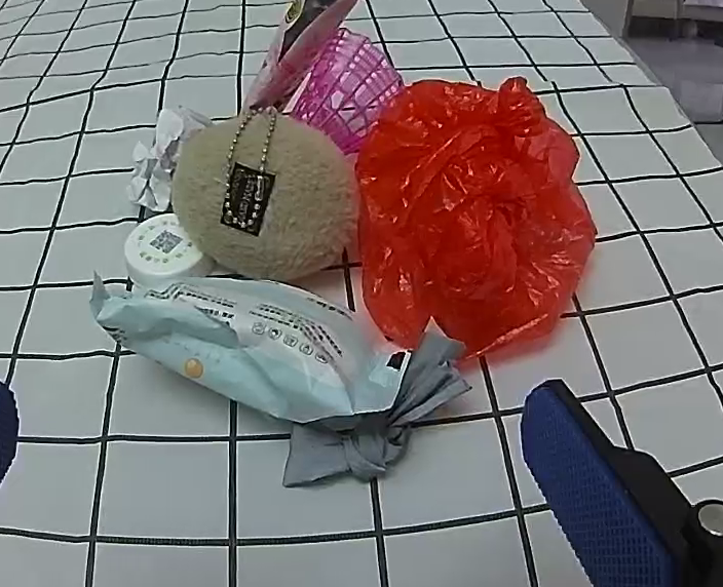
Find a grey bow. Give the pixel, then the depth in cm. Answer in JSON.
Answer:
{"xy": [374, 434], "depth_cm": 20.2}

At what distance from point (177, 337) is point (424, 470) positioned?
0.308 feet

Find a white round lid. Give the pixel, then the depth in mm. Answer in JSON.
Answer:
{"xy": [163, 249], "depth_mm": 257}

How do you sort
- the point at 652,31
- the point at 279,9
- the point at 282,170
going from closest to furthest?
the point at 282,170, the point at 279,9, the point at 652,31

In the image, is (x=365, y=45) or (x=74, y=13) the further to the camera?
(x=74, y=13)

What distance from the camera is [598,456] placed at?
3.62 inches

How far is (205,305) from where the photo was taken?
0.189 metres

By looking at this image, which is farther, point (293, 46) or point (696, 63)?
point (696, 63)

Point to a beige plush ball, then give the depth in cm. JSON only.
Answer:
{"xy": [280, 202], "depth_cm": 22.7}

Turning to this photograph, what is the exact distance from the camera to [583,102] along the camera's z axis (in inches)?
13.79

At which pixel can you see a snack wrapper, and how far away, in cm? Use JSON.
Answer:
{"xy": [322, 13], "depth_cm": 25.1}

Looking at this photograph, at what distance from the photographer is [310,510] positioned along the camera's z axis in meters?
0.200

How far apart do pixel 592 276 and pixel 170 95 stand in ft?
0.828

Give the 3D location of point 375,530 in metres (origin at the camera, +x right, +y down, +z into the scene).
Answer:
(0.006, 0.077, 0.196)

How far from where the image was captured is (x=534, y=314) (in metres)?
0.227

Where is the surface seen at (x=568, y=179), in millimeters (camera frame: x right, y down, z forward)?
(83, -43, 239)

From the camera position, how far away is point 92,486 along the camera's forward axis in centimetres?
19.9

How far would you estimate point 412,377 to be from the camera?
20.8 cm

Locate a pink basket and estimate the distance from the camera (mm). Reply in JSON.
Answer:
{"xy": [348, 85], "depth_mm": 266}

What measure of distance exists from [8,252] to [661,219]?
0.319 metres

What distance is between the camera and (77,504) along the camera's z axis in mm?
195

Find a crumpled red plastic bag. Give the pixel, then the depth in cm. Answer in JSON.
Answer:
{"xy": [477, 219], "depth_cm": 19.6}

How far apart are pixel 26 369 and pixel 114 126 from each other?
166 millimetres
